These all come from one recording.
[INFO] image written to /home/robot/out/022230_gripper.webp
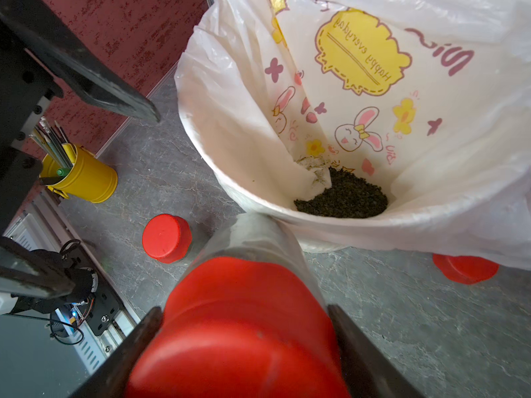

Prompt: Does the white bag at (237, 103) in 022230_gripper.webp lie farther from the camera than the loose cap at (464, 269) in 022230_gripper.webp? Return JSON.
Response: {"estimate": false}

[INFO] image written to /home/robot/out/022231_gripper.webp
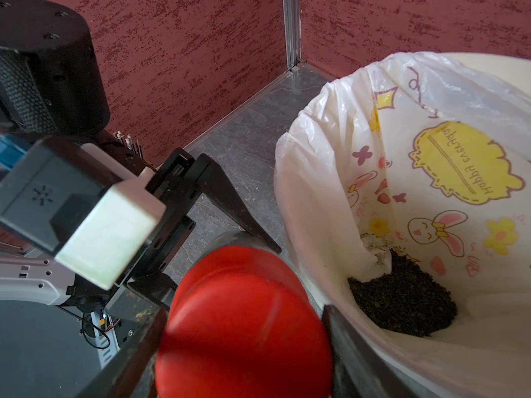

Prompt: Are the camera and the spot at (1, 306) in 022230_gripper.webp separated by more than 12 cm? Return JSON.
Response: {"estimate": true}

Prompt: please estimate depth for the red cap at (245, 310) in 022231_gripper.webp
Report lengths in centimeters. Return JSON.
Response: {"estimate_cm": 7.4}

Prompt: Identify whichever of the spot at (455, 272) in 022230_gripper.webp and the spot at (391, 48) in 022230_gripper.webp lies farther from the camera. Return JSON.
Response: {"estimate": "spot at (455, 272) in 022230_gripper.webp"}

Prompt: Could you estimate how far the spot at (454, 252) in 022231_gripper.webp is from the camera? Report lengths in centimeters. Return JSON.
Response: {"estimate_cm": 32.1}

